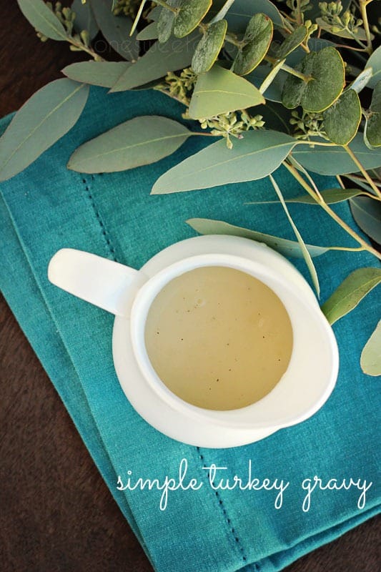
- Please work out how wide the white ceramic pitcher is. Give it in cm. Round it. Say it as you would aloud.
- eleven centimetres
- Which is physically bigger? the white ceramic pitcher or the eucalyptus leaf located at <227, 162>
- the white ceramic pitcher
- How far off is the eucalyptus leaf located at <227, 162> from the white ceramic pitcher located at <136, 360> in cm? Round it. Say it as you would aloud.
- twelve centimetres
